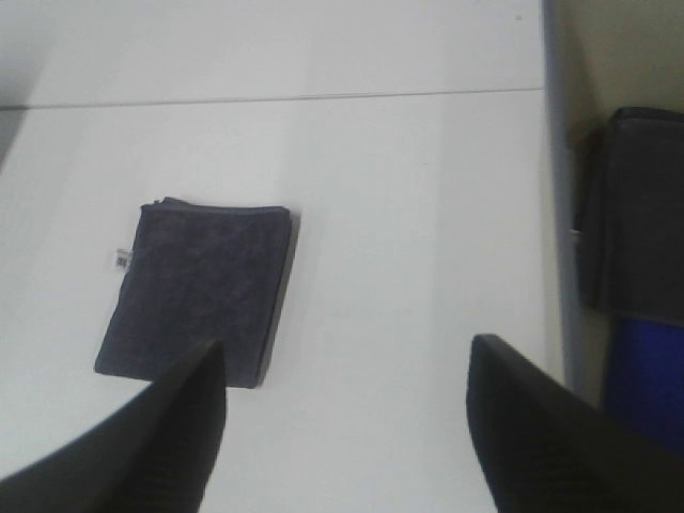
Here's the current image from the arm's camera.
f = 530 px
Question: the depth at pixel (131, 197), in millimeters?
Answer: 566

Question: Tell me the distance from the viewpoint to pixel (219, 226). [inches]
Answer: 20

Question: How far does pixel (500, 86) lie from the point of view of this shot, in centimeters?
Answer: 54

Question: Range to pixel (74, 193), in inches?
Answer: 23

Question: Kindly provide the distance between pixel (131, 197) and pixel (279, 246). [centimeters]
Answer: 19

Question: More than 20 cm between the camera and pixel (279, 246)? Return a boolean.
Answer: true

